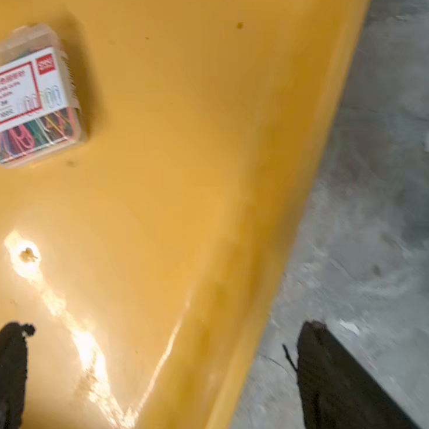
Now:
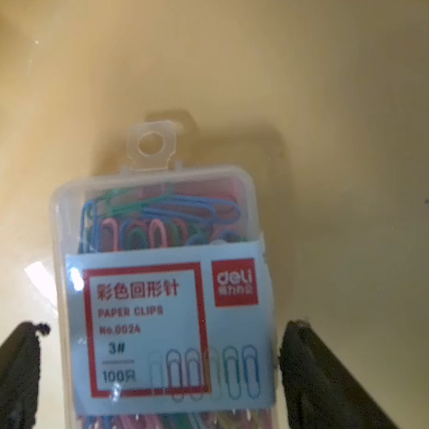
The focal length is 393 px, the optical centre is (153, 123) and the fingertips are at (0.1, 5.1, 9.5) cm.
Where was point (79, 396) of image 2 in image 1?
out of view
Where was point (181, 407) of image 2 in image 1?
[32, 117]
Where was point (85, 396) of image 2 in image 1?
out of view
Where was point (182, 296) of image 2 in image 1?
[26, 75]
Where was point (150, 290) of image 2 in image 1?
[14, 77]
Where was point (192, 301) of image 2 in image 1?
[30, 76]
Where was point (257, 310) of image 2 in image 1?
[55, 72]
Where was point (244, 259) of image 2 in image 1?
[48, 54]
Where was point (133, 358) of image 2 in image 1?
[11, 104]
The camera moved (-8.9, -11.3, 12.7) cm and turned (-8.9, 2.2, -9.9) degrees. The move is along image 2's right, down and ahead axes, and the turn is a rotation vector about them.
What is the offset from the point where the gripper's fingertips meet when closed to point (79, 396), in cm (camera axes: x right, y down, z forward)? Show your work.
Match in image 1: out of view, so can't triangulate
Depth ~ 9.4 cm
Right of the camera ~ -1.8 cm
Down from the camera ~ 6.1 cm
From the fingertips = (right, down, depth) - fingertips = (-1.8, 6.1, 9.4) - (0.1, 5.1, 9.5) = (-1.9, 1.0, -0.1) cm
Between the fingers? yes
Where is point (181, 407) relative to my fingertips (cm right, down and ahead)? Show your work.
Match in image 1: (32, 117)
Lens distortion: small
Without the rotation = (32, 117) rotated by (8.9, -2.2, 9.9) degrees = (21, 32)
Shift in y = 32 - 407 = -375 px
Pixels from centre = 32 - 123 = -91 px
Depth = (focal length * move down - pixels from centre * move ahead) / shift = (393 * (-11.3) - (-91) * 12.7) / (-375) = (-4440.9 - (-1155.7)) / (-375) = -3285.2 / (-375) = 8.8 cm
Right of the camera ~ 0.6 cm
Down from the camera ~ 5.9 cm
From the fingertips = (right, down, depth) - fingertips = (0.6, 5.9, 8.8) - (0.1, 5.1, 9.5) = (0.5, 0.8, -0.7) cm
Between the fingers? yes
